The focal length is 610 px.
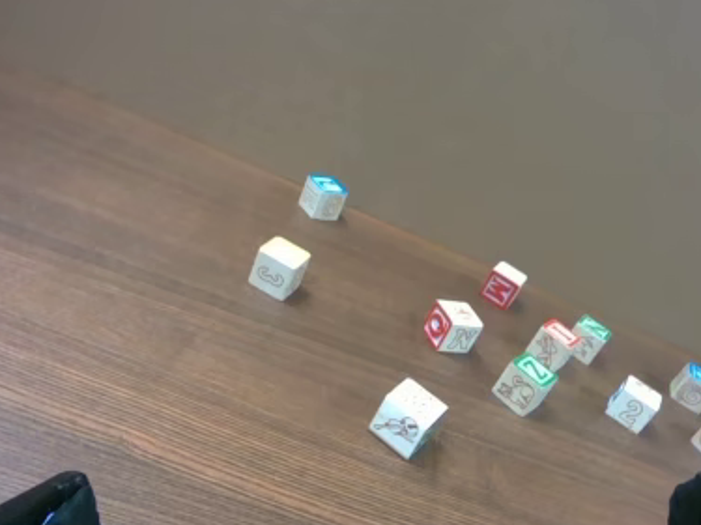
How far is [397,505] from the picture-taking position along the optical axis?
0.316 meters

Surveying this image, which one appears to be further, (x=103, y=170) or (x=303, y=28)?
(x=303, y=28)

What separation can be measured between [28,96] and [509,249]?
1.540 ft

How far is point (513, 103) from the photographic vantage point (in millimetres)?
557

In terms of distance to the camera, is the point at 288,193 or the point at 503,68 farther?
the point at 288,193

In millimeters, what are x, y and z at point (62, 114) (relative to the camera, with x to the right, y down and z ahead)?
(-250, -128, 554)

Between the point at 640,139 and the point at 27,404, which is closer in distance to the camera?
the point at 27,404

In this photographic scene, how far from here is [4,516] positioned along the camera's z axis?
0.257 ft

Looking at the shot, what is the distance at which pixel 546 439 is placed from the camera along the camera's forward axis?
414 millimetres

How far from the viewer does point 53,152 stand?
1.614ft

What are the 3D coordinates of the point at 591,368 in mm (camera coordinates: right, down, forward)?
(217, 96, 528)

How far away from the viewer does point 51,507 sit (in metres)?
0.086

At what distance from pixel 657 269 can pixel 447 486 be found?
0.392m

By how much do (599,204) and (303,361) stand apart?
0.358 meters

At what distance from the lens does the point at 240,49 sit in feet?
1.887

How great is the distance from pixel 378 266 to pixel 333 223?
69 mm

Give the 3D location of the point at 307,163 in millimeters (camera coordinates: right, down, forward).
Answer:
(-41, -98, 613)

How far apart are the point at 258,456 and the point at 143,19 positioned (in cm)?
44.1

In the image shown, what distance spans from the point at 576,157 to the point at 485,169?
87mm

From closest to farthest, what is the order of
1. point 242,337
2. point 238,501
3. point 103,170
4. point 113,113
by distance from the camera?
point 238,501 → point 242,337 → point 103,170 → point 113,113

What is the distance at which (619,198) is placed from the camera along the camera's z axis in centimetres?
57.9

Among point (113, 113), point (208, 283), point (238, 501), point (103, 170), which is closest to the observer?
point (238, 501)

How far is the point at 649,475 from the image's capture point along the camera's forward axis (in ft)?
1.386
